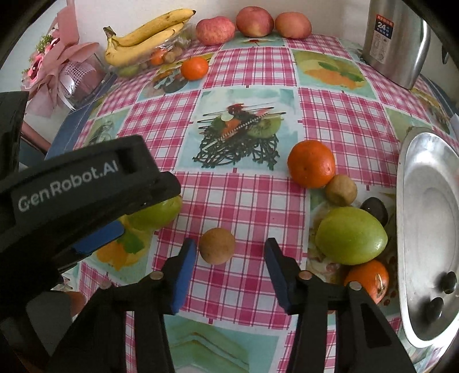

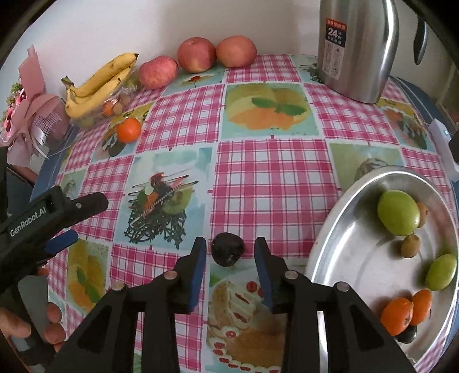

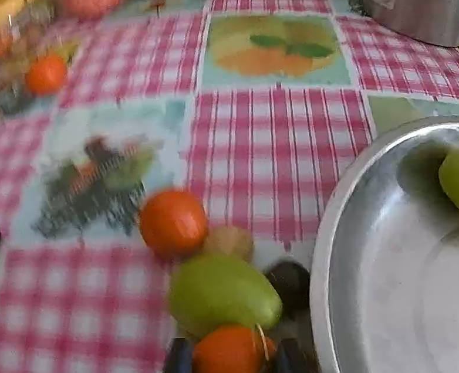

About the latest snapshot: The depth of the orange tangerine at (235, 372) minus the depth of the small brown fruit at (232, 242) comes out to -0.069 meters.
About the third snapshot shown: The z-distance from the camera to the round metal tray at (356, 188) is 0.169 meters.
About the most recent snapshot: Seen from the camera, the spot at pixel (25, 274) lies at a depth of 0.195 meters.
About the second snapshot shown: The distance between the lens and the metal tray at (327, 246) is 0.107 meters.
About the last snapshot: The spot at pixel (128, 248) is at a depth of 0.197 meters.
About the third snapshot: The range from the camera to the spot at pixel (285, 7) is 0.328 meters.
